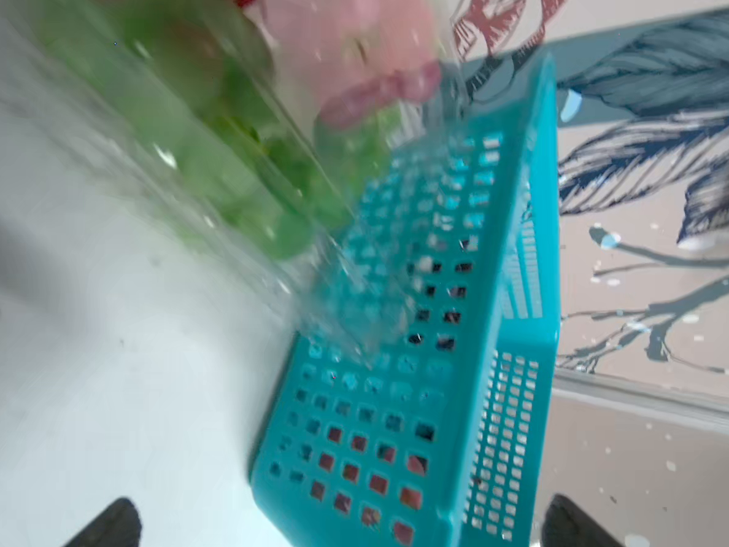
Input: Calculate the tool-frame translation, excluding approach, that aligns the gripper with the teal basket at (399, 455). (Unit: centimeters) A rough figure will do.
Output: 2 centimeters right, 3 centimeters down
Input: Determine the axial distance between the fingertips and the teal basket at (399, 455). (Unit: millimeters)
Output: 43 millimeters
